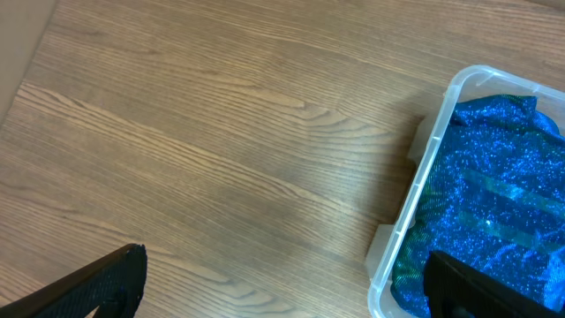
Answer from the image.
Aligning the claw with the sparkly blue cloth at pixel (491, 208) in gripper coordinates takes 207 mm to the right and 95 mm down.
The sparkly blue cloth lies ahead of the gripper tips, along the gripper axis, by 162 mm.
